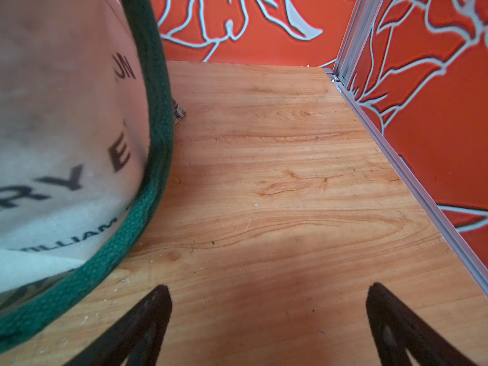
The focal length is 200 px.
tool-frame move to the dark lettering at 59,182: 3.2 in left, 2.0 in up, 0.3 in forward
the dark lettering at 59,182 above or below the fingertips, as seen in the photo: above
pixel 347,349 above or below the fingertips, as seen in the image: below
